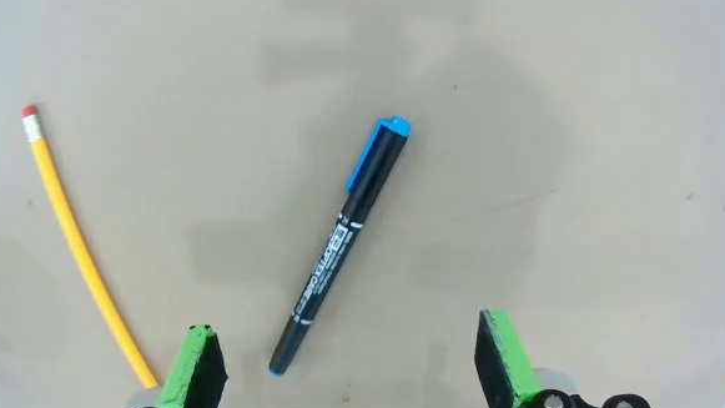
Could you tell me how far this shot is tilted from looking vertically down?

17 degrees.

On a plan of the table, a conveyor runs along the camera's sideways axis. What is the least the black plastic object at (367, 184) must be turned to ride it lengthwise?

64 degrees.

